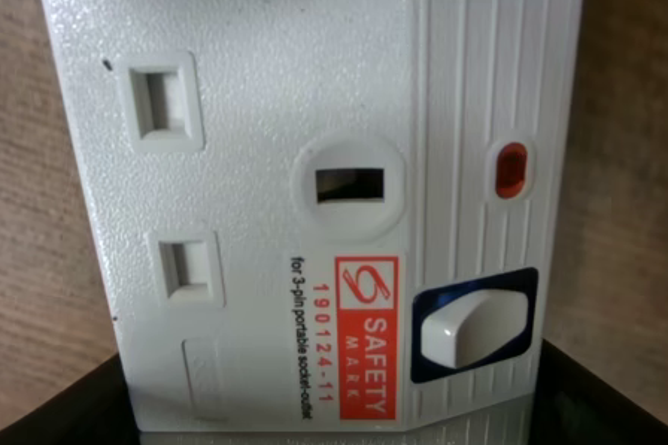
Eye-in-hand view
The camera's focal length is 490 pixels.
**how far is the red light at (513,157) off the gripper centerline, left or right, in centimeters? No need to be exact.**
right 2 cm

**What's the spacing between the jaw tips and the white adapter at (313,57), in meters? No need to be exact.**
0.06 m

